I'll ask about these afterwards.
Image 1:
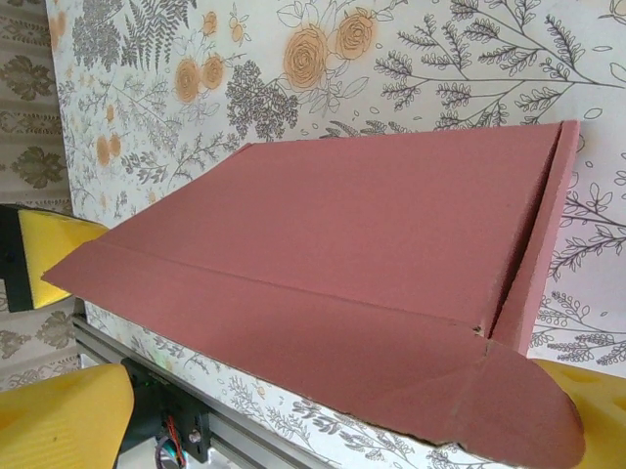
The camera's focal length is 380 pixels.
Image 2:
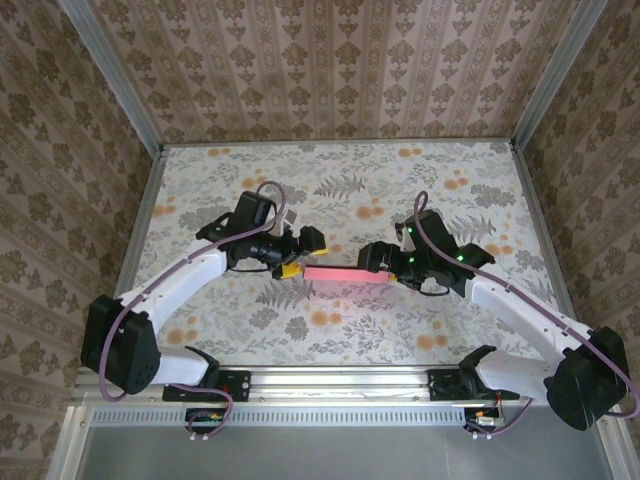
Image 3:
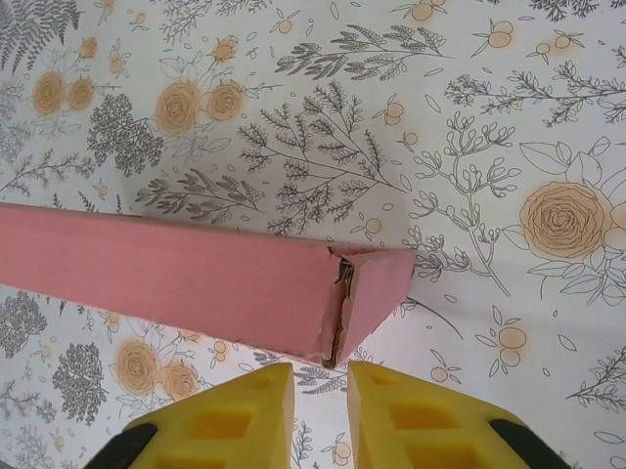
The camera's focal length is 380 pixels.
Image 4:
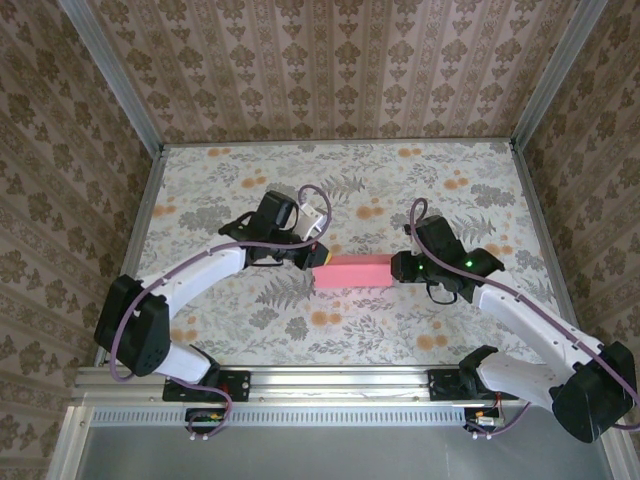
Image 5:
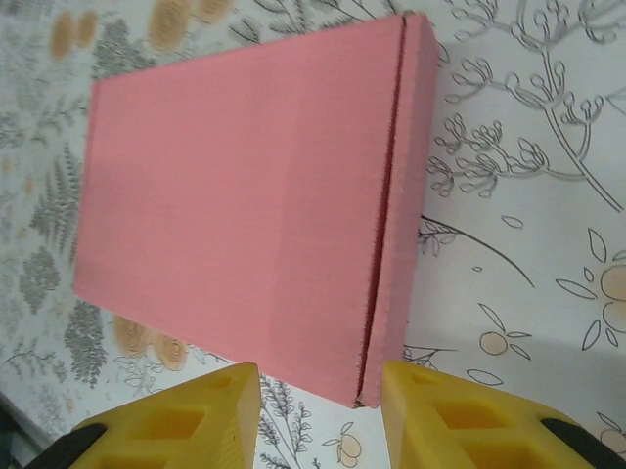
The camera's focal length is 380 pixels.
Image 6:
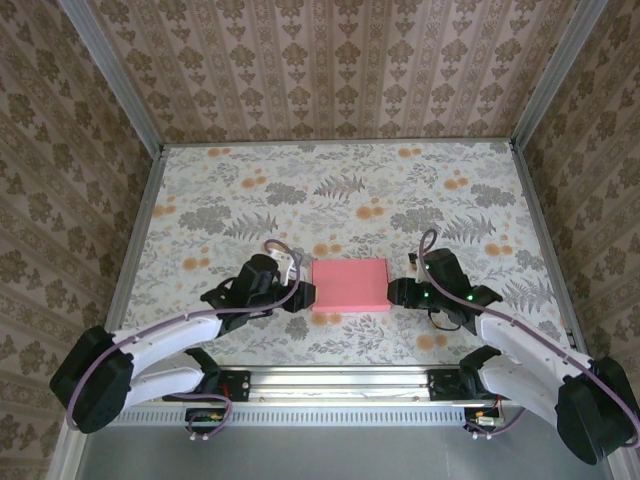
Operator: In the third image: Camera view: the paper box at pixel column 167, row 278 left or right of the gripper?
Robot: left
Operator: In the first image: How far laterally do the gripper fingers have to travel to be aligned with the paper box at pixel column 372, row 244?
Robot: right: 16 mm
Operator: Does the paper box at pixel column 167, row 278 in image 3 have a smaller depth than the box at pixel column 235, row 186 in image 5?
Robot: yes
